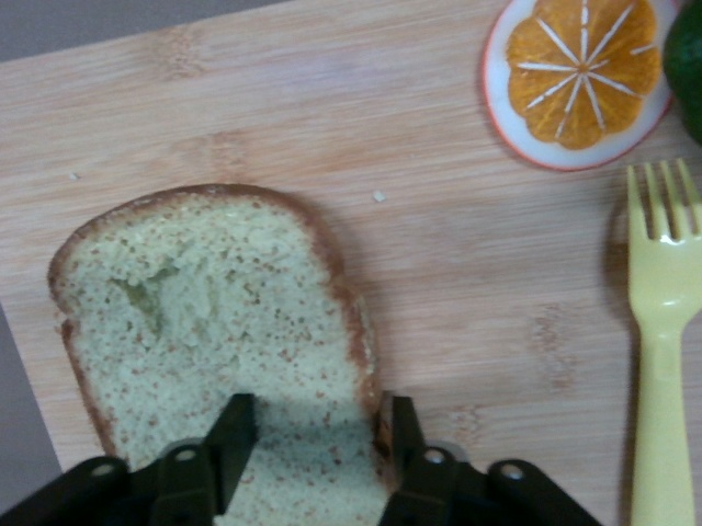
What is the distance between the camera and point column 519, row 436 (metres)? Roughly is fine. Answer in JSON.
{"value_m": 0.16}
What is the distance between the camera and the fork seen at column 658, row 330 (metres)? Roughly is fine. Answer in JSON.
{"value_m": 0.14}
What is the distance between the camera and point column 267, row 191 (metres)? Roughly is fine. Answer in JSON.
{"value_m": 0.14}
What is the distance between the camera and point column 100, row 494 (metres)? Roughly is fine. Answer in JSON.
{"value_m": 0.10}
